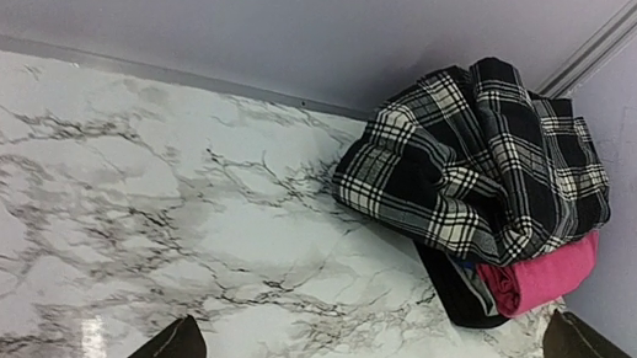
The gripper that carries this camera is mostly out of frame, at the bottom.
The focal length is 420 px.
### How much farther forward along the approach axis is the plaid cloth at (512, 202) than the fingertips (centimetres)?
21.3 cm

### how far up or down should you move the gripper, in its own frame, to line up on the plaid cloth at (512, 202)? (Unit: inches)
down: 4.1 in

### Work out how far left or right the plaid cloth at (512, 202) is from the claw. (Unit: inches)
right: 4.6 in

